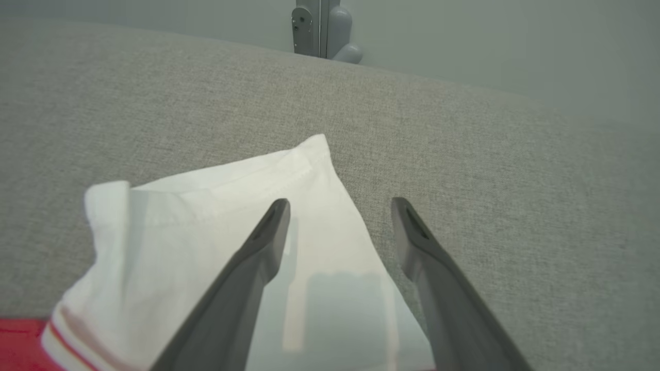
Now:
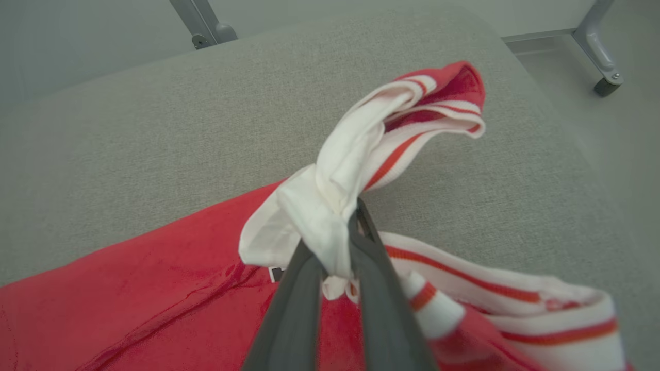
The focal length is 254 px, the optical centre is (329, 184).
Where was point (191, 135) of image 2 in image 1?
[338, 332]
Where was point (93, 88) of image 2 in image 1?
[140, 70]
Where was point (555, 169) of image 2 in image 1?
out of view
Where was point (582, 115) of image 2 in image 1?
out of view
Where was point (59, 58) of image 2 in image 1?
out of view
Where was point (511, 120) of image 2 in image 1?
out of view
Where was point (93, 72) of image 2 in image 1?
out of view
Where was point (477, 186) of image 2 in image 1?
out of view
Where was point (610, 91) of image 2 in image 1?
out of view
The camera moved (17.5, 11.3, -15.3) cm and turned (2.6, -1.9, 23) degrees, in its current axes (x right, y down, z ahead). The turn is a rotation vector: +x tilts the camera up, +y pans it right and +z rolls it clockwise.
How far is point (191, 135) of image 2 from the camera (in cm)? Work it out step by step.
In image 1: (338, 332)
Lens distortion: small
With the camera's turn undone = (338, 332) rotated by (-2.6, 1.9, -23) degrees = (408, 331)
Disparity in x = 408 - 191 = 217 px
Pixels from centre = 408 - 329 = 79 px
Depth = (focal length · move right - pixels from centre · move ahead) / disparity = (254 · 17.5 - 79 · (-15.3)) / 217 = (4445 - (-1208.7)) / 217 = 5653.7 / 217 = 26.1 cm
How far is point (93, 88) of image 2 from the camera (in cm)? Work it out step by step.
In image 1: (140, 70)
Lens distortion: too large to triangulate
Estimated depth ≈ 32.5 cm
